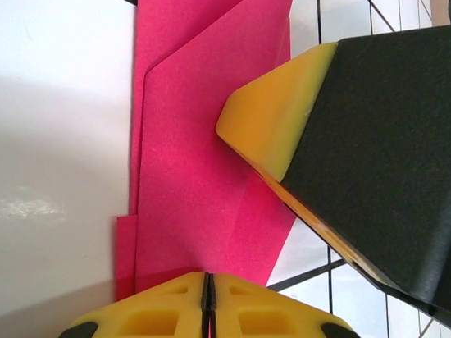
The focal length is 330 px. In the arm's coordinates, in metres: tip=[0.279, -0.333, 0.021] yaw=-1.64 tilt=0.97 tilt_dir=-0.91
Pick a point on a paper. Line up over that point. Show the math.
Paper: pixel (211, 35)
Going straight down, the gripper lands at: (179, 280)
Offset right in the image ≈ 0.005 m
Offset up in the image ≈ 0.081 m
Image right, in the arm's axes = (cos(yaw), sin(yaw)) = (cos(-1.64), sin(-1.64)) = (-0.069, -0.998)
Image up, in the arm's axes = (-sin(yaw), cos(yaw)) = (0.998, -0.069)
Move = offset right × image right + offset up × image up = 0.005 × (-0.069, -0.998) + 0.081 × (0.998, -0.069) = (0.080, -0.011) m
New position = tip + move = (0.279, -0.333) + (0.080, -0.011) = (0.359, -0.344) m
Distance to move = √(0.080² + (-0.011)²) = 0.081 m
Already lined up (within 0.02 m)? 0.081 ≥ 0.02, so no
